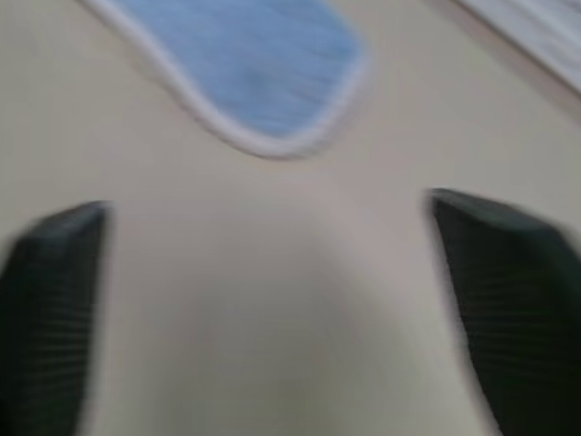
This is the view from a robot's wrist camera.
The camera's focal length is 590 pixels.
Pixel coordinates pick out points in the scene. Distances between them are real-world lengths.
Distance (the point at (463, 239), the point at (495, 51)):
33.7 cm.
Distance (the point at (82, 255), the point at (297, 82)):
20.6 cm.
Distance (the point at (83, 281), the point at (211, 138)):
15.2 cm.
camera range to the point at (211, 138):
23.0 cm.
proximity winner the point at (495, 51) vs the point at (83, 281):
The point at (83, 281).
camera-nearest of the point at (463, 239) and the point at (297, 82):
The point at (463, 239).
